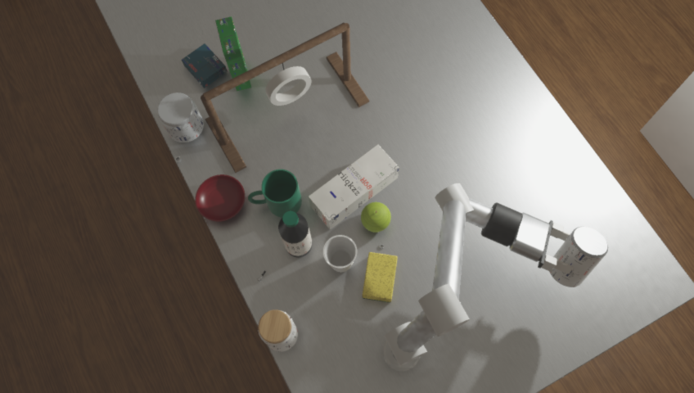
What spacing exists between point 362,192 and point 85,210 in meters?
1.15

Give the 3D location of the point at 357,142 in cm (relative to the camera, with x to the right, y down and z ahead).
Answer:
(2.4, -12.9, 154.8)

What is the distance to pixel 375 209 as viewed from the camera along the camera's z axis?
1423mm

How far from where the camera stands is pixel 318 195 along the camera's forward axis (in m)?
1.43

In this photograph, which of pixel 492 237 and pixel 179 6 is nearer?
pixel 492 237

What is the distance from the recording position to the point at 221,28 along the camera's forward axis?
57.56 inches

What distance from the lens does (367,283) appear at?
1396 mm

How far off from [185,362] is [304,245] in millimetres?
814

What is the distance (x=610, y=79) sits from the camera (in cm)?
228.1

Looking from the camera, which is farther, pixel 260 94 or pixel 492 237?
pixel 260 94

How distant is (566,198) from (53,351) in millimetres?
1560

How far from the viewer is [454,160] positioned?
152.6 cm

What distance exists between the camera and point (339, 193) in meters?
1.43

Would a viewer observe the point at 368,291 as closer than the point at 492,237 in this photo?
No

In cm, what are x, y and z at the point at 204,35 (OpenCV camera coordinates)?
(-36.4, -41.0, 166.0)

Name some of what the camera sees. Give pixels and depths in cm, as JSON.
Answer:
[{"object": "can", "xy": [579, 255], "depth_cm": 122.5}, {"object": "bottle", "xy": [295, 234], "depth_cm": 131.9}, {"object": "box", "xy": [232, 50], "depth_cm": 144.2}, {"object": "jar", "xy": [180, 117], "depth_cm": 147.3}]

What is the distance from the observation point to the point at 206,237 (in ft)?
6.92

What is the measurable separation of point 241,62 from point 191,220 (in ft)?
2.59
